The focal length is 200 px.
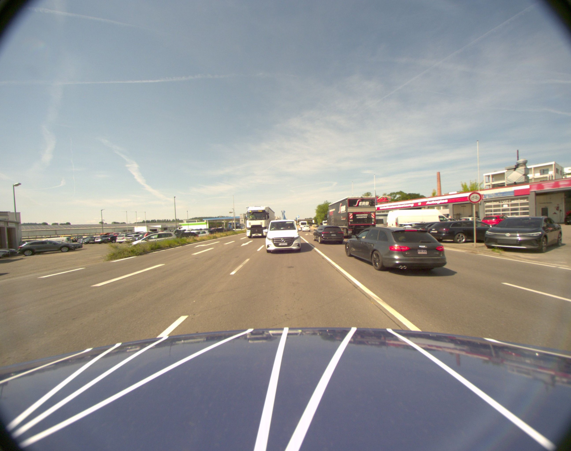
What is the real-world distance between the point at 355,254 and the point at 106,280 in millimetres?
9124

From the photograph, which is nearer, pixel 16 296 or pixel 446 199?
pixel 16 296

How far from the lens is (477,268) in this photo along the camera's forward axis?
7314 mm

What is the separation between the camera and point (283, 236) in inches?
446

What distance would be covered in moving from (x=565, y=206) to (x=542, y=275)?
111 feet

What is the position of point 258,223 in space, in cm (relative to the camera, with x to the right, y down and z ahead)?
(-336, -46, 2382)

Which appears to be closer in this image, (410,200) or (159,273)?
(159,273)

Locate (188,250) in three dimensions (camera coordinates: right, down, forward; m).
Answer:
(-7.32, 1.67, 15.01)

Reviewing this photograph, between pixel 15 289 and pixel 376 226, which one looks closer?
pixel 15 289

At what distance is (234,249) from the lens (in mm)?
14567

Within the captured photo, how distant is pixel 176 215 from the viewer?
3799 centimetres

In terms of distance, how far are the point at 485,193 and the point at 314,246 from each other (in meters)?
35.8

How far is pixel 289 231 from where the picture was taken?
1215 cm

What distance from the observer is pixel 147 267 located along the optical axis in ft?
29.1

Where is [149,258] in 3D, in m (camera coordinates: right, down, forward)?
(-7.98, 1.76, 11.65)

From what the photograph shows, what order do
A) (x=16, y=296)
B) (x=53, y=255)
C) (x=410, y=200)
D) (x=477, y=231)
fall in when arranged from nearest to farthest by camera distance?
(x=16, y=296) < (x=477, y=231) < (x=53, y=255) < (x=410, y=200)

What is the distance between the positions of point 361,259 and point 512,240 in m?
7.76

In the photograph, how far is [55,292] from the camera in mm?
5738

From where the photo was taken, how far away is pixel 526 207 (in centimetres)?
2828

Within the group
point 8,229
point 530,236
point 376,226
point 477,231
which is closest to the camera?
point 530,236

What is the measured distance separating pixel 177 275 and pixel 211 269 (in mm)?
1216

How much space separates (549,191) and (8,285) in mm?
43124

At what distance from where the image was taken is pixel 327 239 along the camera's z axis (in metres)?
13.8
